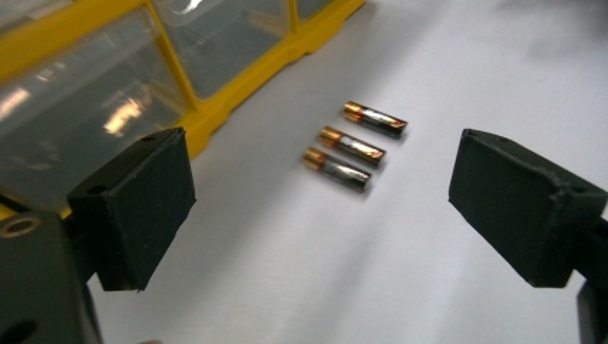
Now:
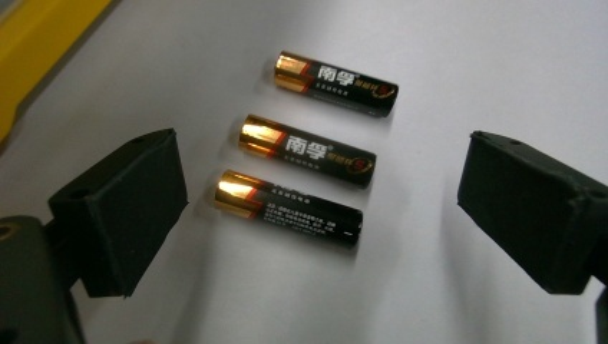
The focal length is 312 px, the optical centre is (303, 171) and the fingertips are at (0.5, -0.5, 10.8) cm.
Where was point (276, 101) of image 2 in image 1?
[342, 124]
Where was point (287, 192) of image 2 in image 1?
[336, 159]
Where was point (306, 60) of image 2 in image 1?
[360, 106]
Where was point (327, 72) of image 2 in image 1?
[369, 112]
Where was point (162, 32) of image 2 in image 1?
[294, 89]
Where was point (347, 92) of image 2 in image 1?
[379, 122]
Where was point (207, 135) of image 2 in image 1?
[304, 136]
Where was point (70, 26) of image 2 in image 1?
[256, 82]
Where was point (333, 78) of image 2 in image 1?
[372, 114]
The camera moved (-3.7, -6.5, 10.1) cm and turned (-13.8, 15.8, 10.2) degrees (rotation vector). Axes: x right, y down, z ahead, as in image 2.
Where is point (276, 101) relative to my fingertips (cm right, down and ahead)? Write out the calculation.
In image 1: (342, 124)
Lens distortion: small
Corrected for the turn = (342, 124) rotated by (13.8, -15.8, -10.2) degrees = (238, 43)
Shift in y = 43 - 101 = -58 px
Pixels from centre = 43 - 171 = -128 px
Depth = (focal length · move down - pixels from centre · move ahead) / shift = (312 · (-6.5) - (-128) · 10.1) / (-58) = (-2028 - (-1292.8)) / (-58) = -735.2 / (-58) = 12.7 cm
Right of the camera = (x - centre x) · depth / focal length = (276 - 303) · 12.7 / 312 = -1.1 cm
Down from the camera = (y - centre y) · depth / focal length = (101 - 171) · 12.7 / 312 = -2.8 cm
Offset = (right, down, depth) - fingertips = (-1.1, -2.8, 12.7) - (0.5, -0.5, 10.8) = (-1.6, -2.3, 1.9) cm
Would closing now pinch that exact spot? no
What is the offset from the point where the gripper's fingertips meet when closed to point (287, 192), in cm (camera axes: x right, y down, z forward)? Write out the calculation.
In image 1: (336, 159)
Lens distortion: small
Corrected for the turn = (336, 159) rotated by (13.8, -15.8, -10.2) degrees = (239, 83)
Shift in y = 83 - 192 = -109 px
Pixels from centre = 83 - 171 = -88 px
Depth = (focal length · move down - pixels from centre · move ahead) / shift = (312 · (-6.5) - (-88) · 10.1) / (-109) = (-2028 - (-888.8)) / (-109) = -1139.2 / (-109) = 10.5 cm
Right of the camera = (x - centre x) · depth / focal length = (287 - 303) · 10.5 / 312 = -0.5 cm
Down from the camera = (y - centre y) · depth / focal length = (192 - 171) · 10.5 / 312 = 0.7 cm
Offset = (right, down, depth) - fingertips = (-0.5, 0.7, 10.5) - (0.5, -0.5, 10.8) = (-1.0, 1.2, -0.3) cm
Would closing now pinch that exact spot? maybe
